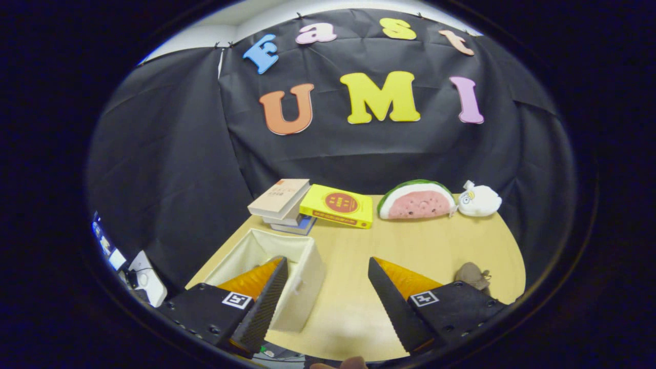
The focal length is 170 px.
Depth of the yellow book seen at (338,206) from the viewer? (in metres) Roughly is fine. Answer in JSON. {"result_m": 0.61}
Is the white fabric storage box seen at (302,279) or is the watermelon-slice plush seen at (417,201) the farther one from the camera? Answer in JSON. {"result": "watermelon-slice plush"}
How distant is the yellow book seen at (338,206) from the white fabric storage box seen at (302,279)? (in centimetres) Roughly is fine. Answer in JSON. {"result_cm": 37}
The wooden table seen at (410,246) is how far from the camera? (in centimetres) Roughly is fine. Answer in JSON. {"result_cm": 46}
